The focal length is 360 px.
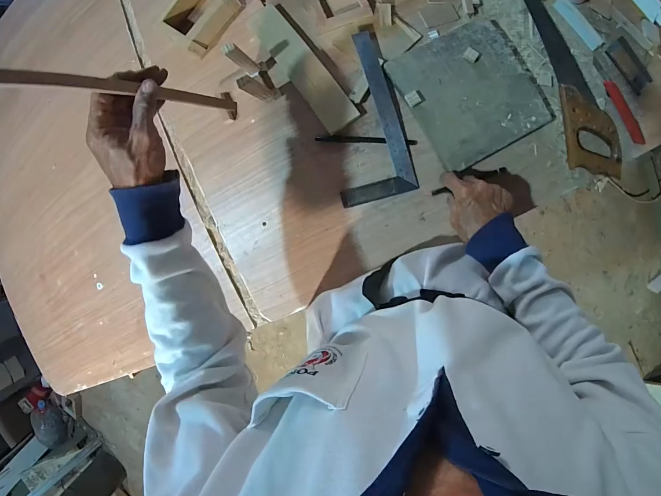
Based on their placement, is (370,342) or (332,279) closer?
(370,342)

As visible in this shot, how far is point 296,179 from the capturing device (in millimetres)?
541

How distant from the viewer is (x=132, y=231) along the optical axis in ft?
0.984

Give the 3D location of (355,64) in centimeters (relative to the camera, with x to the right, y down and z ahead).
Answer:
(3.8, -27.3, 48.1)

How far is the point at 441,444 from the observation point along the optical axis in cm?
16.9

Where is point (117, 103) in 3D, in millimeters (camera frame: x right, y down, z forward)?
(-197, -135, 268)

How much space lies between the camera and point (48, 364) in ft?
2.409

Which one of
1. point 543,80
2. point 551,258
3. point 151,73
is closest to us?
point 151,73

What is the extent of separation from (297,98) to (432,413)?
18.68 inches

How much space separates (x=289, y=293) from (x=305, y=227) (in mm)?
113

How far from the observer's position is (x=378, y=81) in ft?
1.573

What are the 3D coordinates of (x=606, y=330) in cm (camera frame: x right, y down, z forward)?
(131.9, 38.9, 129.0)

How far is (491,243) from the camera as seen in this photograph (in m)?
0.416

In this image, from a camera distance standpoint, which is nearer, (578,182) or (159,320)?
(159,320)

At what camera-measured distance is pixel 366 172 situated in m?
0.522

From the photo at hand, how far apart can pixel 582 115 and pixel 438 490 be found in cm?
54.7

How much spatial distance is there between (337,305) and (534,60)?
48.7 cm

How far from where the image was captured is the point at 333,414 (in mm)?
225

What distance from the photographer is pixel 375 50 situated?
468mm

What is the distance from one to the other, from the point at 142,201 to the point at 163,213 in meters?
0.024

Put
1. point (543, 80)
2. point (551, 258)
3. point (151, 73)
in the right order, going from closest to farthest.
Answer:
1. point (151, 73)
2. point (543, 80)
3. point (551, 258)

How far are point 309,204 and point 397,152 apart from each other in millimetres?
155

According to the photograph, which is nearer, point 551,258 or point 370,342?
point 370,342
